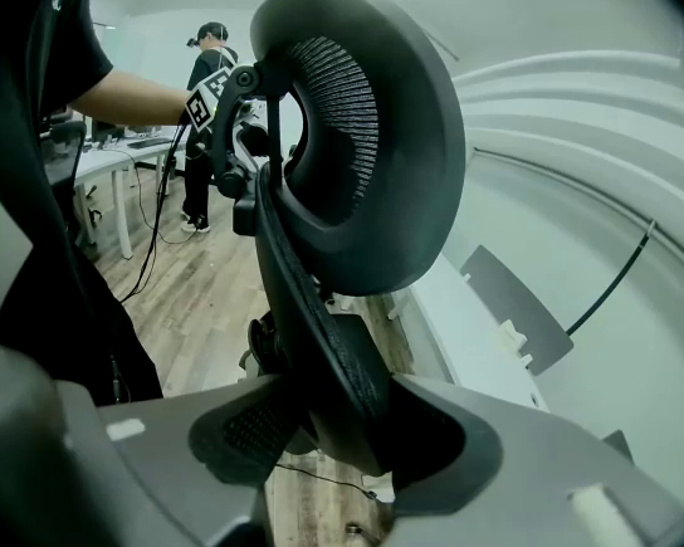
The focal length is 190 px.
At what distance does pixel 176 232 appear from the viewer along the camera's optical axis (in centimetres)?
142.8

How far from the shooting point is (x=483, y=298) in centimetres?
93.3

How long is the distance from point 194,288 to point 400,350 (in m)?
1.64

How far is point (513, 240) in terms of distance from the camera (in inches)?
41.81

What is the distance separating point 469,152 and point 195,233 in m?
2.80

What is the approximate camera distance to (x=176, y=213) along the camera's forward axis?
5.344ft

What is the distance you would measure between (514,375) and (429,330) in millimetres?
447

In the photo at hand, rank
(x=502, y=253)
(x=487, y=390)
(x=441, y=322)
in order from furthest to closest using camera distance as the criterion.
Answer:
(x=502, y=253), (x=441, y=322), (x=487, y=390)

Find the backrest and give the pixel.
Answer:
(371,157)

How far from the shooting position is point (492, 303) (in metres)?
0.87

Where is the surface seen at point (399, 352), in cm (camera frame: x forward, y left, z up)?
(145.1, -47.4, -65.4)

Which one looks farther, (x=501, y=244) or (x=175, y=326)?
(x=501, y=244)

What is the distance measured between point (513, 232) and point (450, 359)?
1223 mm

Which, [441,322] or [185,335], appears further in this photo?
[185,335]

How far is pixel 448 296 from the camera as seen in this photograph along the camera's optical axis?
830mm

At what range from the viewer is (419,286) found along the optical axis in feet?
2.58

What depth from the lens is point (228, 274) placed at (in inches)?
52.91

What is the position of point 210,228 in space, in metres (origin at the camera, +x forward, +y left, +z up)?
(1.686, 1.316, 0.469)
